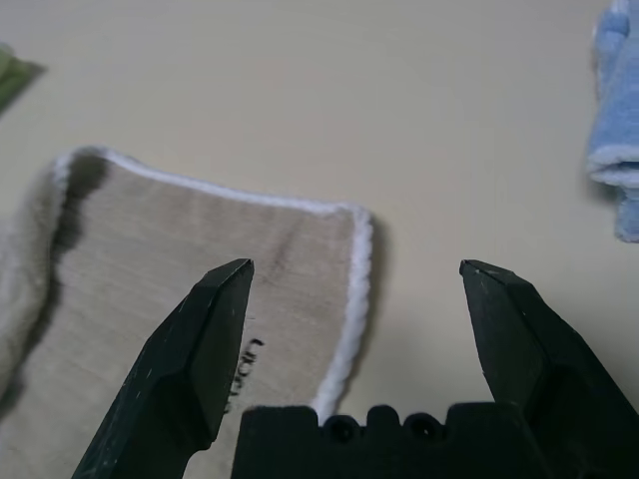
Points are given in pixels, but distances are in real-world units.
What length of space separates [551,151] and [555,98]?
1.51 inches

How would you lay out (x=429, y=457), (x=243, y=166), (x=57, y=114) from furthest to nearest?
1. (x=57, y=114)
2. (x=243, y=166)
3. (x=429, y=457)

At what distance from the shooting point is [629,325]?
0.506 ft

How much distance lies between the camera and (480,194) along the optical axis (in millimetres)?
204

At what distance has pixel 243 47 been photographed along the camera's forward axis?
0.358 m

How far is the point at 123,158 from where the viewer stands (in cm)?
31.3

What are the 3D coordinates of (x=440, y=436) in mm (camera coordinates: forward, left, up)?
(66, -22, -34)

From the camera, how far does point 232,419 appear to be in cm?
18.6

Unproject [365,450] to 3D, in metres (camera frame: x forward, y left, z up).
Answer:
(0.064, -0.009, -0.035)

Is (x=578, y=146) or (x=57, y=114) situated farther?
(x=57, y=114)

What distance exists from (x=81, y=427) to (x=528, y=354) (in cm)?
23.3

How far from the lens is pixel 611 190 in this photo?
18.3 cm

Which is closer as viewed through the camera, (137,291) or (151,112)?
(137,291)

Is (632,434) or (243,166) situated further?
(243,166)

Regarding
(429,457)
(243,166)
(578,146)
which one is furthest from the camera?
(243,166)

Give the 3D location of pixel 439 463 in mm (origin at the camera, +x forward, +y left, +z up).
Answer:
(61, -20, -35)

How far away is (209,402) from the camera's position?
8.7cm

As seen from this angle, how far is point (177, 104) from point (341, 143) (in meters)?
0.174

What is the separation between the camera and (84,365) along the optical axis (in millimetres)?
232

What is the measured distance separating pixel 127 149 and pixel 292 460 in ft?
1.093

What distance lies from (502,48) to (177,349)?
26.9cm

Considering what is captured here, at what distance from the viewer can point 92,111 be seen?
39.3 centimetres
